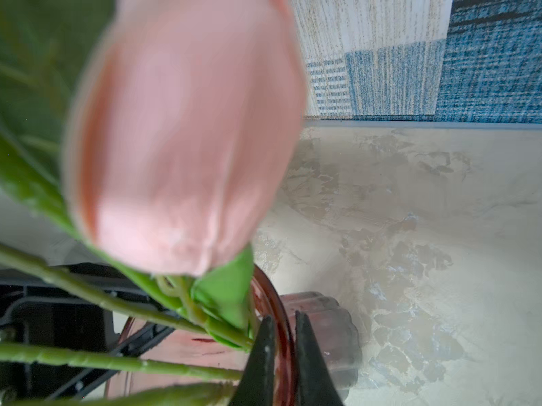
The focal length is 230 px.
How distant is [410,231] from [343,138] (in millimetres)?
187

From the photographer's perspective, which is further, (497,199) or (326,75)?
(326,75)

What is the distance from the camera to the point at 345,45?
326 millimetres

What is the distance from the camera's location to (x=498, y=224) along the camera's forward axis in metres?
0.24

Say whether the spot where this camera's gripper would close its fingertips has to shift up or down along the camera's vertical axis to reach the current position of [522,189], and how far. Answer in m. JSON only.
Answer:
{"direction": "up", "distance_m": 0.064}

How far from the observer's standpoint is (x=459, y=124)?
1.054 ft

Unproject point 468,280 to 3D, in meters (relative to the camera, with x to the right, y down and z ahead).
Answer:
(0.214, 0.079, 0.234)

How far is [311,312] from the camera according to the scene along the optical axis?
281 mm

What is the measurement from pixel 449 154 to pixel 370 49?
178 millimetres

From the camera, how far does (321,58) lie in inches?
14.12

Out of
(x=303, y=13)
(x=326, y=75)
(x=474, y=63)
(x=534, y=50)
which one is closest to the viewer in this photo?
(x=534, y=50)

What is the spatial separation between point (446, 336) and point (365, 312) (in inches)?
3.11

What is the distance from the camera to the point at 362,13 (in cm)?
28.4

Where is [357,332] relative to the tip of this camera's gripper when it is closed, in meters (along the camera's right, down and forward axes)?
(0.096, 0.091, 0.165)

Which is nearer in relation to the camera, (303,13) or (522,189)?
(522,189)

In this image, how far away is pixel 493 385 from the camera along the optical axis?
0.20 metres

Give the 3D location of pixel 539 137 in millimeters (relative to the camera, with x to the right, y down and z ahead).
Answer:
(331, -75, 260)

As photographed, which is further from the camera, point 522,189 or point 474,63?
point 474,63

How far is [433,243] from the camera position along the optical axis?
0.26m

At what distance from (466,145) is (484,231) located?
0.12m

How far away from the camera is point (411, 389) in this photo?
0.22 m

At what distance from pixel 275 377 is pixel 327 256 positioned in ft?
0.81

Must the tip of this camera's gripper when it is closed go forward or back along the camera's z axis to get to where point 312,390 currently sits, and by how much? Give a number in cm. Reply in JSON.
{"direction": "back", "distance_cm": 3.6}

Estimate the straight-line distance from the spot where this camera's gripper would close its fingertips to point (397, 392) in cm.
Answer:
22.0

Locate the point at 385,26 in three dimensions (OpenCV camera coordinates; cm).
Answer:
(14.9, -21.3, 28.3)

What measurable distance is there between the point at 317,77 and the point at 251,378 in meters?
0.42

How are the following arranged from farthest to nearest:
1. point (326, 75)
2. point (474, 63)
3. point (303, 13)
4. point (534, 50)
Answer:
point (326, 75)
point (303, 13)
point (474, 63)
point (534, 50)
